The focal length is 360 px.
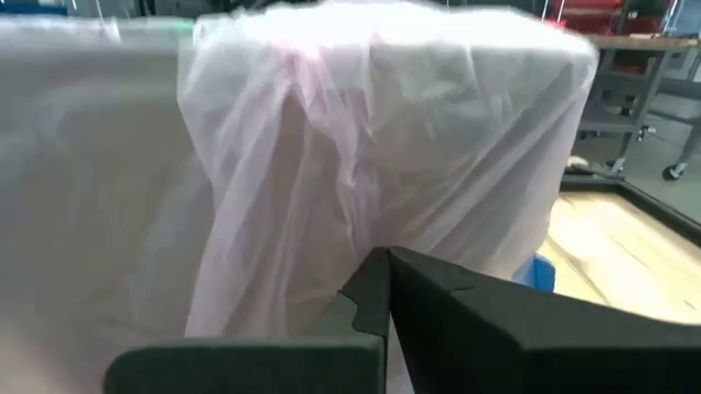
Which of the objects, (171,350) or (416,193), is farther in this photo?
(416,193)

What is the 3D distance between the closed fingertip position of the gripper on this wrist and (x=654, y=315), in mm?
368

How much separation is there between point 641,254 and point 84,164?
0.546 metres

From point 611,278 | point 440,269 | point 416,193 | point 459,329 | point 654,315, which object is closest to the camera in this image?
point 459,329

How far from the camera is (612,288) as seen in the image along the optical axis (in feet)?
1.208

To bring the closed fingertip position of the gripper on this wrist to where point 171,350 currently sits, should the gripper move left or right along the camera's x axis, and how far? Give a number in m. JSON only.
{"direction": "left", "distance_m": 0.029}

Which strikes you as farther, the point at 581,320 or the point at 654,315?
the point at 654,315

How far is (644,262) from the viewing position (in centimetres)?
41.2

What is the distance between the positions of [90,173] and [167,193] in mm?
27

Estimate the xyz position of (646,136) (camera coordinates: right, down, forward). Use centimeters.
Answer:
(289.1, -62.1, 342.9)

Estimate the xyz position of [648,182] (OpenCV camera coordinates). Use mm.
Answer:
(2300, -135, 2708)

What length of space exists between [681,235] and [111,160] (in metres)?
0.632

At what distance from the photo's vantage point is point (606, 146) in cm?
313.3

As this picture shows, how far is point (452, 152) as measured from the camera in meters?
0.118

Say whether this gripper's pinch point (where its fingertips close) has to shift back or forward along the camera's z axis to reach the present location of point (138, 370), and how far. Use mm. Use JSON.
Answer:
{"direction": "back", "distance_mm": 73}

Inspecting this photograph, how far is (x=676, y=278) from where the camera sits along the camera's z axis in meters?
0.386

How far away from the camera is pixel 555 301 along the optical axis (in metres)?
0.056

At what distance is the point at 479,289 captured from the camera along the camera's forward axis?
0.213 ft

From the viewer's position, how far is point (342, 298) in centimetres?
7.3

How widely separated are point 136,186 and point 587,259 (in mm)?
463

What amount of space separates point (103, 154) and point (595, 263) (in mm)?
476

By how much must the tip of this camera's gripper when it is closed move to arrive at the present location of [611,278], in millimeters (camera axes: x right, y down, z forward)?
(274, 68, 274)

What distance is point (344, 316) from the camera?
65 mm

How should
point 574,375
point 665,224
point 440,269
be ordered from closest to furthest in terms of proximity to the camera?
point 574,375
point 440,269
point 665,224

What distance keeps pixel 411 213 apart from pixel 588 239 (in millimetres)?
443

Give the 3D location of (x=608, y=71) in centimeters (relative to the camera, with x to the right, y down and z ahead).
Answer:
(235.7, -117.6, 321.4)

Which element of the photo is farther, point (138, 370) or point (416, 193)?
point (416, 193)
